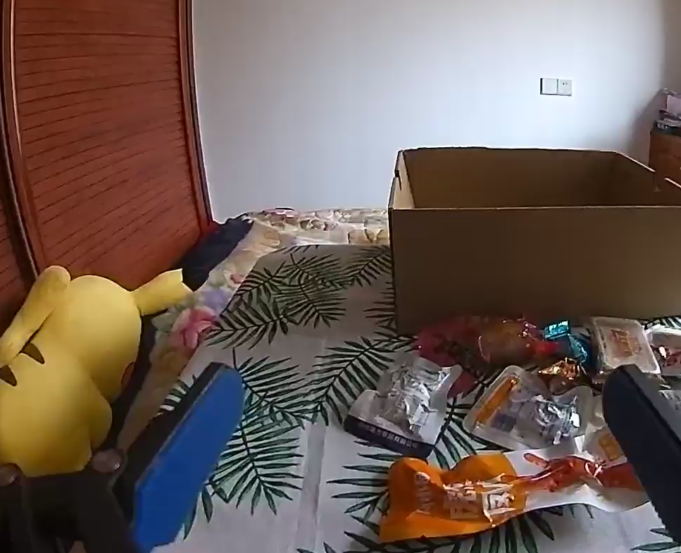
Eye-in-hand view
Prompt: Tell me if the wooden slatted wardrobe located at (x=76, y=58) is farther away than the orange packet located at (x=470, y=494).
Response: yes

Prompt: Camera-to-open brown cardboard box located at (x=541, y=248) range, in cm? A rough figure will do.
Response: about 32 cm

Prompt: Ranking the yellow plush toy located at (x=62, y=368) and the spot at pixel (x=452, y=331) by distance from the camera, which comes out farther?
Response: the yellow plush toy located at (x=62, y=368)

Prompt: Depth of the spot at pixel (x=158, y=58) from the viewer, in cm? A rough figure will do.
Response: about 100 cm

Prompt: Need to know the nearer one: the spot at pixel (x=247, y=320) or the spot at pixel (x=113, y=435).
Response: the spot at pixel (x=247, y=320)

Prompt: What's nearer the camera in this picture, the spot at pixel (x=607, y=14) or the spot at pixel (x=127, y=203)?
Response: the spot at pixel (x=127, y=203)

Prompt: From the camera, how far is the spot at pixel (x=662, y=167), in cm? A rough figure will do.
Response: about 171 cm

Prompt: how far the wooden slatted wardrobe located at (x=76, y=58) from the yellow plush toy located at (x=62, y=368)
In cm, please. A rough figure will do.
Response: about 61 cm

